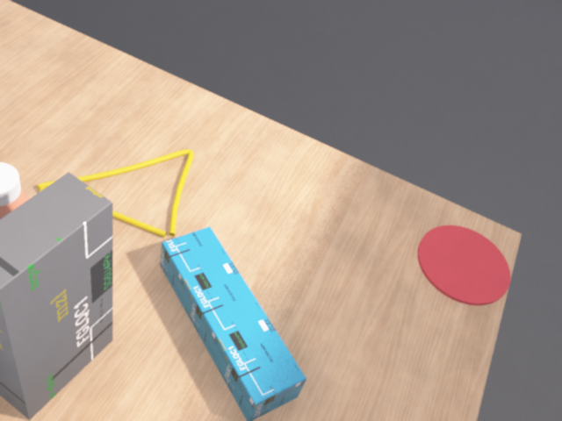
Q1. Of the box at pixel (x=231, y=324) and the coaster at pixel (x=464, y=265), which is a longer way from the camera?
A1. The coaster.

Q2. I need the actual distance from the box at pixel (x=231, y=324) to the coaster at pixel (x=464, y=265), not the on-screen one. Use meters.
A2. 0.268 metres.

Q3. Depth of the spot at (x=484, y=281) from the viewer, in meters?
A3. 0.652 metres.

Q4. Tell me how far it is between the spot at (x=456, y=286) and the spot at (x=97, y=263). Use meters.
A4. 0.365 metres.

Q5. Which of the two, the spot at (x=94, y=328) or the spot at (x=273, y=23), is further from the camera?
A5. The spot at (x=273, y=23).

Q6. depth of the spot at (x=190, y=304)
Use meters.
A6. 0.549 metres.

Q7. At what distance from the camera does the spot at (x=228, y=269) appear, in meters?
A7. 0.560 metres.

